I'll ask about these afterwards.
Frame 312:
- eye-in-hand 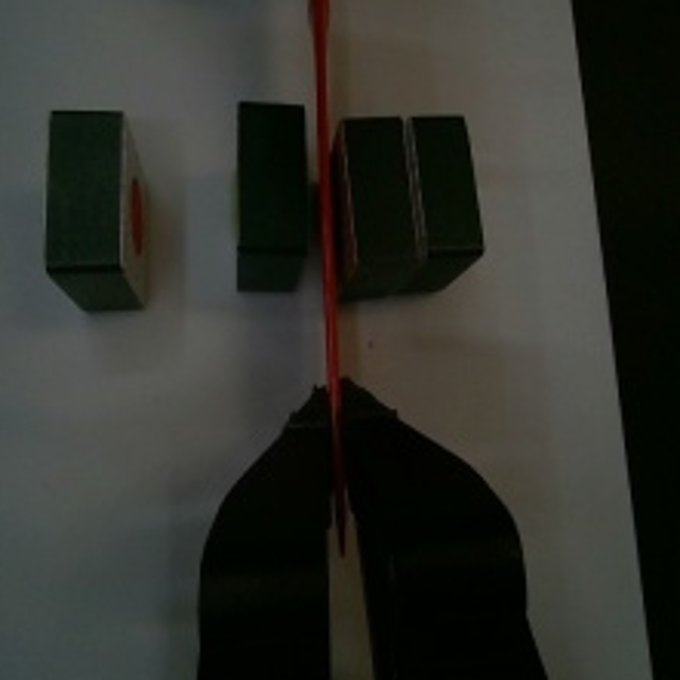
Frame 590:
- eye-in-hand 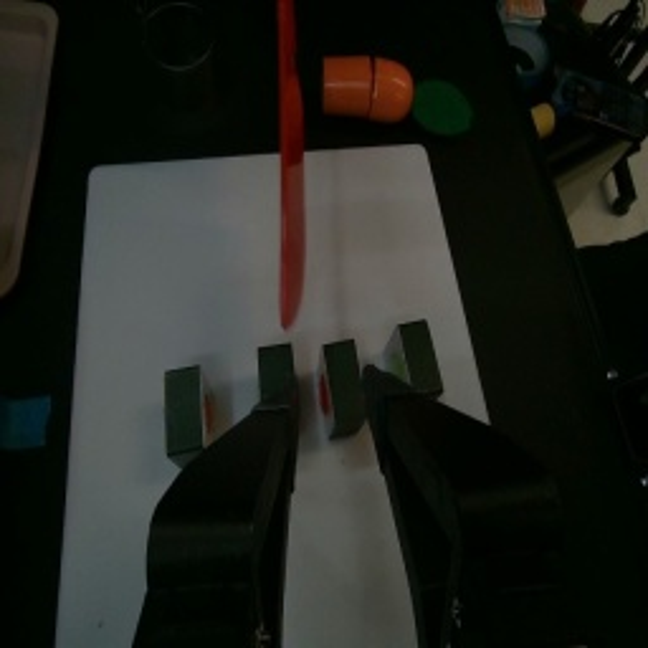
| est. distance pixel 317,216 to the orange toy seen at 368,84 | 0.085m |
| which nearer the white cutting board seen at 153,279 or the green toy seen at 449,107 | the white cutting board |
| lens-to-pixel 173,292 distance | 0.259m |
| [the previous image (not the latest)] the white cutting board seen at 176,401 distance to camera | 0.151m |
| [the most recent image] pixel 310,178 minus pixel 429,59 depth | -0.044m |
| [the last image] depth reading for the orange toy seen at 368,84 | 0.291m |
